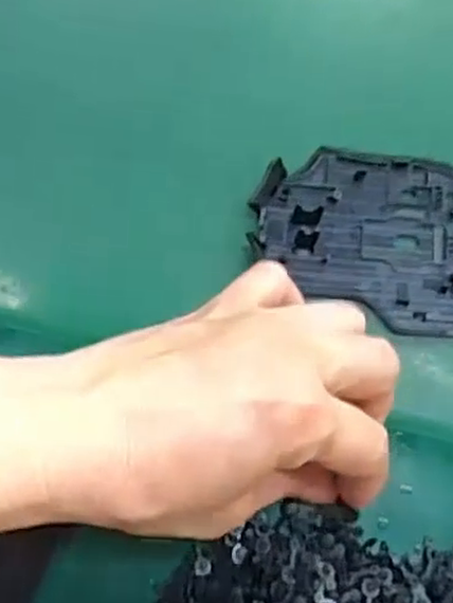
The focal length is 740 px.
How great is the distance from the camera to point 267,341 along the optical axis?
0.721 feet

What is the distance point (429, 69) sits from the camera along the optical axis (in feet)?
1.907

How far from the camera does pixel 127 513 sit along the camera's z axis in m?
0.205

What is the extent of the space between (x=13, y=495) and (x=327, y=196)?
0.589 ft

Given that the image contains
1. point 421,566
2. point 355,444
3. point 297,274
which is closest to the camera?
point 355,444

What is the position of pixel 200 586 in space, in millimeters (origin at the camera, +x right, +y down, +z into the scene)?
(-9, 101, 264)

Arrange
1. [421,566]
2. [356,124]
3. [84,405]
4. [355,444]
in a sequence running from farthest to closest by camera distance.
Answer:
[356,124] → [421,566] → [355,444] → [84,405]

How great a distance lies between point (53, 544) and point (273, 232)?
15.0cm

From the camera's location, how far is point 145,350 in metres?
0.221

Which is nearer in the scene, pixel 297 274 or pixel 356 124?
pixel 297 274

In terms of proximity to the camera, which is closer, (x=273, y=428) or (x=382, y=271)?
(x=273, y=428)

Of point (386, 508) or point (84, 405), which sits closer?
point (84, 405)

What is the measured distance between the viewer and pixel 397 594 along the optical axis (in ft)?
0.865

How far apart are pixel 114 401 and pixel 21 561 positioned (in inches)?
3.97

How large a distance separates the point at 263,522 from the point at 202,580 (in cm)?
3.0

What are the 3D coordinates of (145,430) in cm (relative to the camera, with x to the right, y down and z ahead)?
(-2.2, 3.6, 20.4)

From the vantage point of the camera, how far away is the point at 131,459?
202 millimetres

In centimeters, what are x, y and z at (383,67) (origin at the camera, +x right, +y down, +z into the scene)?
(13.0, -19.3, 61.0)

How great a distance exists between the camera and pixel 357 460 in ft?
0.750

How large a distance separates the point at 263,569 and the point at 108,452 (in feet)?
0.310

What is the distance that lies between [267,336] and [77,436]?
6.2 centimetres

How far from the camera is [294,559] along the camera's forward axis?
26.4 centimetres

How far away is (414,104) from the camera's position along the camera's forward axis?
1.941 feet
